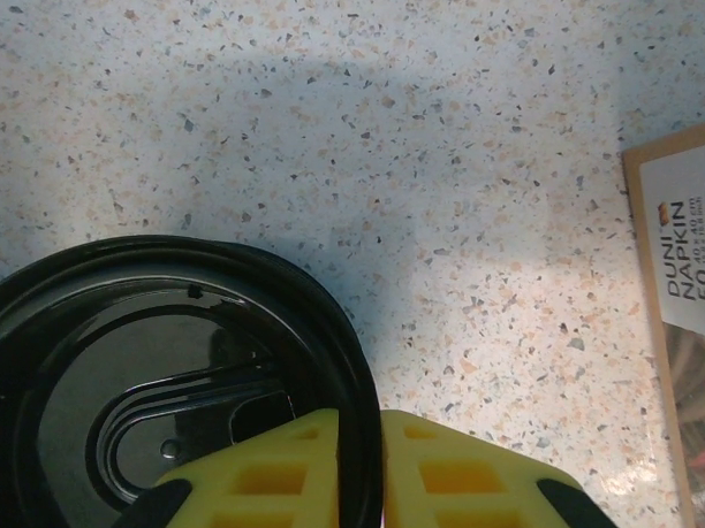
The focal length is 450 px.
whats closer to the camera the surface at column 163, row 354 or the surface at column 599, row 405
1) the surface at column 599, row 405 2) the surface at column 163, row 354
2)

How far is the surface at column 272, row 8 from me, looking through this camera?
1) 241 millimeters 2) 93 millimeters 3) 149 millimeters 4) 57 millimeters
3)

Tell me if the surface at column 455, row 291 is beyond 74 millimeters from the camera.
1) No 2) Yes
2)

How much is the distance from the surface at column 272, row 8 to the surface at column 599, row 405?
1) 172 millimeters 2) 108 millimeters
1)

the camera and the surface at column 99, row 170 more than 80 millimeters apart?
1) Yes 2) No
1)

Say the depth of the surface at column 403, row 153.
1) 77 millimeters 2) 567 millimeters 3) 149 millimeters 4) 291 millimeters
3)

